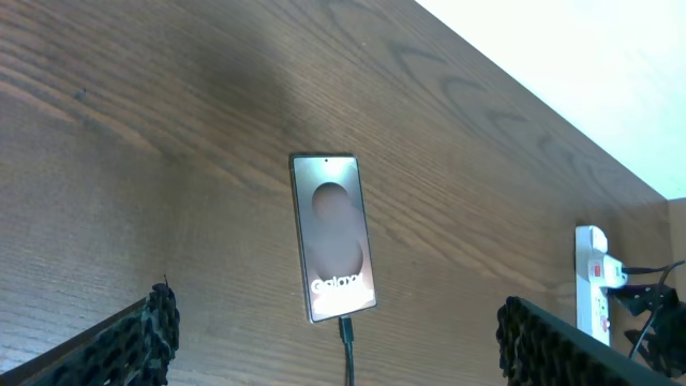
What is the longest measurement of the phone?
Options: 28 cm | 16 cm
16 cm

